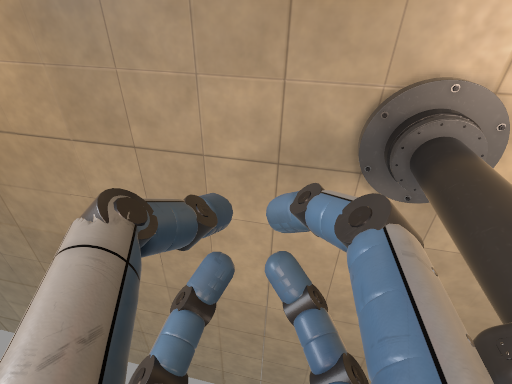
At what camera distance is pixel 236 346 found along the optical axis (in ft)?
6.887

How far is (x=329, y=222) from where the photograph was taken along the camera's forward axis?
0.280 ft

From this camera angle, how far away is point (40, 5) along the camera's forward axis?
40.56 inches

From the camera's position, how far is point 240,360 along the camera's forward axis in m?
2.206

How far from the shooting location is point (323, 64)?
0.942 meters

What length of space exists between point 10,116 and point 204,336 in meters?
1.901

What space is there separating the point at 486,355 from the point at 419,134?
672 millimetres

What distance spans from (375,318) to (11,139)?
6.353 ft

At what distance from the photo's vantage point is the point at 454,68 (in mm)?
872

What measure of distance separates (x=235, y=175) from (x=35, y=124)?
3.434ft

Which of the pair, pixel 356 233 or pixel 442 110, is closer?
pixel 356 233

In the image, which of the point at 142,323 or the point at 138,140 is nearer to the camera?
the point at 138,140

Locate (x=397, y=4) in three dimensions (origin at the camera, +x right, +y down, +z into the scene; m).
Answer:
(0.433, -0.573, 0.816)

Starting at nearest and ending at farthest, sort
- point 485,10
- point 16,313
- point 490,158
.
point 485,10 → point 490,158 → point 16,313

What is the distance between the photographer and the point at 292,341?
6.245 feet

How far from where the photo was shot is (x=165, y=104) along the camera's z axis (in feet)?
3.748

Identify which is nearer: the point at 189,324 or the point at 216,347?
the point at 189,324

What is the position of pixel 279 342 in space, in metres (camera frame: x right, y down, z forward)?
(0.171, 1.096, 1.944)

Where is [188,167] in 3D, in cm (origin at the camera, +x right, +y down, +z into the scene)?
(-32.6, -11.8, 129.1)

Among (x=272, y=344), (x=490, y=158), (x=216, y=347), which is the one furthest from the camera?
(x=216, y=347)

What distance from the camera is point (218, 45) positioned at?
3.209 feet

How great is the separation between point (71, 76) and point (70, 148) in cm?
38.4

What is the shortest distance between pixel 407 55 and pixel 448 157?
377mm
